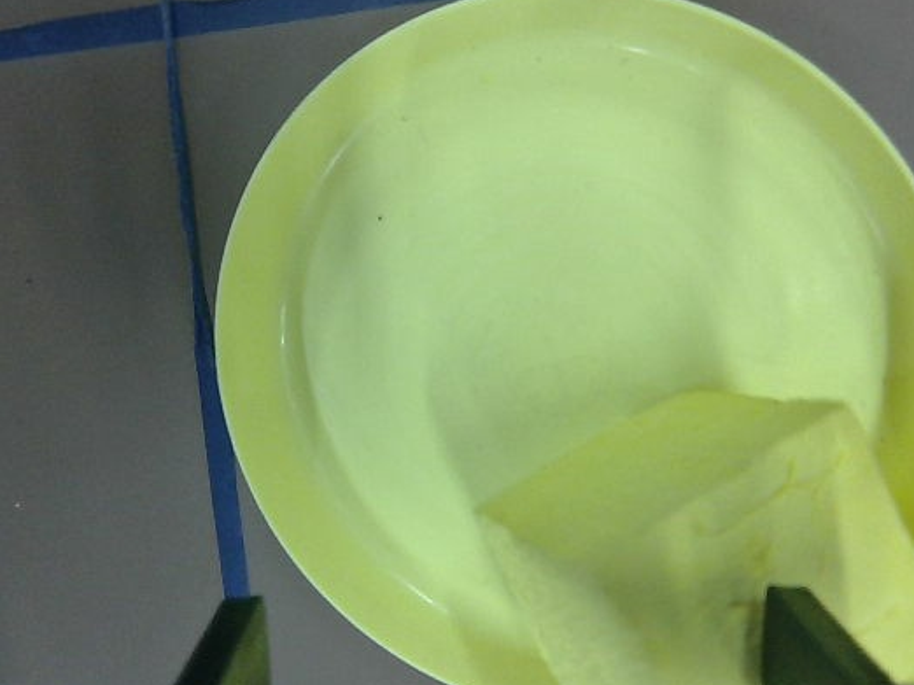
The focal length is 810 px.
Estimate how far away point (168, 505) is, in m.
0.275
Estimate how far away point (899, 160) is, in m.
0.184
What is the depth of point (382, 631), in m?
0.239
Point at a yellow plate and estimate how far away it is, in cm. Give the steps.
Pixel: (569, 205)
Endpoints: (249, 483), (904, 165)
Apparent span = √((904 − 249)² + (483 − 165)²) = 728 px
Physical span ≈ 19.2 cm
Depth = focal length × physical span / apparent span = 810 × 19.2 / 728 = 21.4 cm
